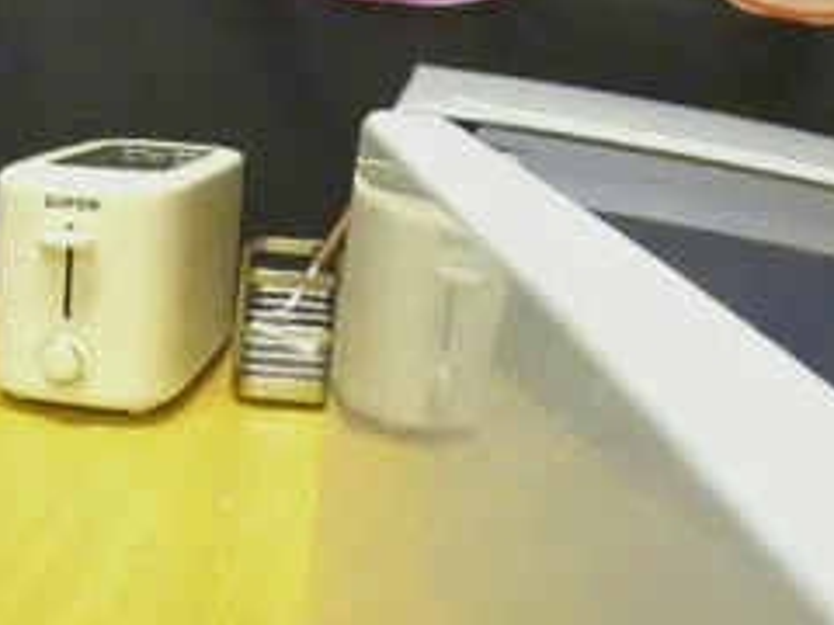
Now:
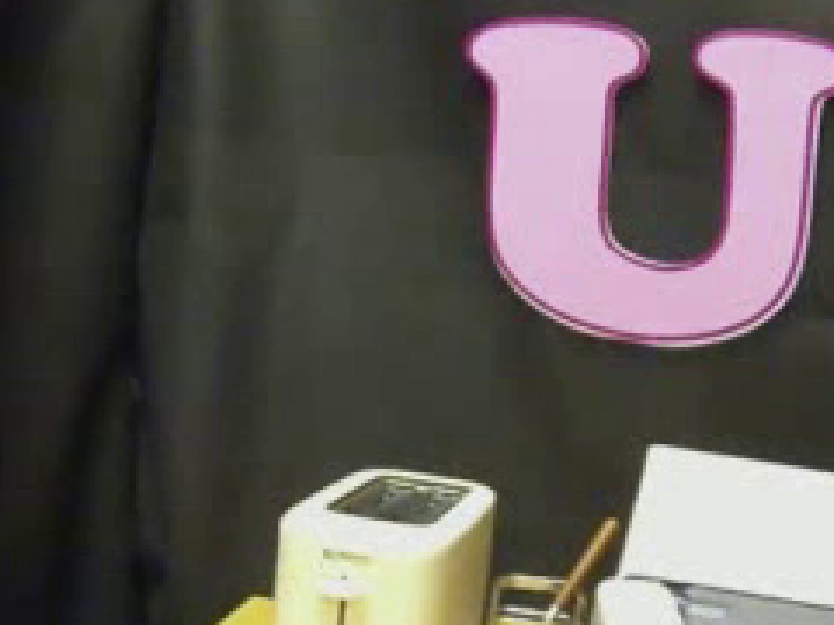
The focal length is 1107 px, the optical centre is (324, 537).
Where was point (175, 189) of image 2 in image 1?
out of view
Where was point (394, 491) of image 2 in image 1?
[129, 152]
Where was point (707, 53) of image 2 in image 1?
out of view
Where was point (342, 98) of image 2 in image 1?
out of view
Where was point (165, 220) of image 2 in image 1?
out of view
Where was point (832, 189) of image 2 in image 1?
out of view
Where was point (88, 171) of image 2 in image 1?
out of view
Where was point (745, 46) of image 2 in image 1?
out of view
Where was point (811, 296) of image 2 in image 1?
out of view
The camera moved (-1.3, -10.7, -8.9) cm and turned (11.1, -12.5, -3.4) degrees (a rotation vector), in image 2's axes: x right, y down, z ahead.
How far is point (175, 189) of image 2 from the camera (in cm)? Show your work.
Match in image 1: out of view, so can't triangulate
Depth: about 93.1 cm
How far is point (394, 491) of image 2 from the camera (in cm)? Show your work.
Match in image 1: (129, 152)
Lens distortion: too large to triangulate
Depth: about 82.1 cm
